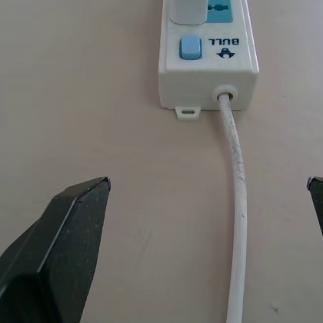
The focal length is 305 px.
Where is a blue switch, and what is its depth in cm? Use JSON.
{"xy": [190, 47], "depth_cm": 17.1}
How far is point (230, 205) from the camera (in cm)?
16.6
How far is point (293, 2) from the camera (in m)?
0.255
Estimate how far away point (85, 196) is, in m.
0.082
